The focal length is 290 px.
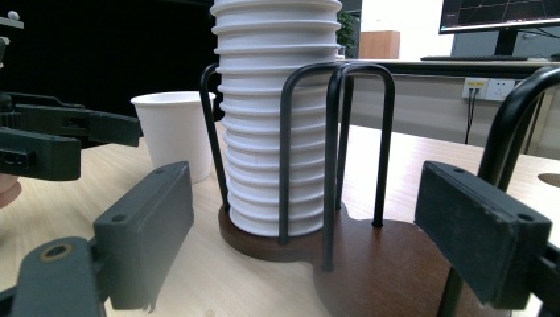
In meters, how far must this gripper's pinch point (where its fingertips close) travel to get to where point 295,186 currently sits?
0.081

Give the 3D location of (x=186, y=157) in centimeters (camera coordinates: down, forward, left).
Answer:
(0.0, 30.9, 10.0)

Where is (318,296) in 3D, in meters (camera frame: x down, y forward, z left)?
(0.080, 0.165, -0.023)

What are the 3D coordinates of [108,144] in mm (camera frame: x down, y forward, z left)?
(-23, 481, 287)

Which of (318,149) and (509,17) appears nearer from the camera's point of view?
(318,149)

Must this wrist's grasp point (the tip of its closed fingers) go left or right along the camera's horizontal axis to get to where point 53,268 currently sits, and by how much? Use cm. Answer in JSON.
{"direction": "left", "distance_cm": 5.2}

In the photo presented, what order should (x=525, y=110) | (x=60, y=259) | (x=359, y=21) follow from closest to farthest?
1. (x=60, y=259)
2. (x=525, y=110)
3. (x=359, y=21)

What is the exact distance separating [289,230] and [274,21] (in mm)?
134

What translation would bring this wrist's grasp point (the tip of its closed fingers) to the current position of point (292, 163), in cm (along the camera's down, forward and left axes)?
(-0.3, 7.2, 0.0)

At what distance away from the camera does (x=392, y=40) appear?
13.539 feet

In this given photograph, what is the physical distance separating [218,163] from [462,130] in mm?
1391

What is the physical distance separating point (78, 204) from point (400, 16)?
475.3 centimetres

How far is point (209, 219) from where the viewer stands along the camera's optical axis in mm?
252

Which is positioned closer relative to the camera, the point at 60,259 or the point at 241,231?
the point at 60,259

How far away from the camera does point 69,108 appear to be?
0.221 m

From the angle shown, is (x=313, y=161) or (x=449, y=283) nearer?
(x=449, y=283)

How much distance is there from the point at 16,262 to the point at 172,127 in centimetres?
15.7

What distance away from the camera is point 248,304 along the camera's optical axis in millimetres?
165

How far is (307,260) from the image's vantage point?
0.645ft

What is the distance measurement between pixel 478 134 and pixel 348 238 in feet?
4.464

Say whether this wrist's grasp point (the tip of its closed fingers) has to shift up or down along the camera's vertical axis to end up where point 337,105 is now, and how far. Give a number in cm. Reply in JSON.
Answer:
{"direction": "up", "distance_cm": 3.3}

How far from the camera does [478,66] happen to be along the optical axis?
3.769ft

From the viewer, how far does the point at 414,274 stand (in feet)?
0.552

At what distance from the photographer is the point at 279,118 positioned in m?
0.176

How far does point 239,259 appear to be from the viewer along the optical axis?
201 mm

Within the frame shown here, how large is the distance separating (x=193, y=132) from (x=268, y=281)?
0.179 m

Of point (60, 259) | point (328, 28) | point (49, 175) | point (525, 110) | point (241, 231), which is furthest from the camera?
point (241, 231)
